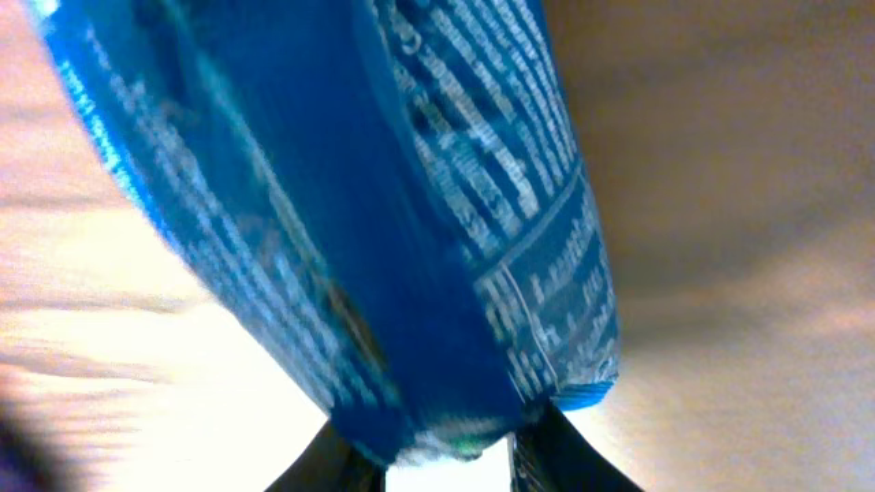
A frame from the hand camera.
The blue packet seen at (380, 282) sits 0.050m from the gripper's fingertips.
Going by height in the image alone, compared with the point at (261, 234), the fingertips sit lower.
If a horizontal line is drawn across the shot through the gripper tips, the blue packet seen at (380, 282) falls above it.
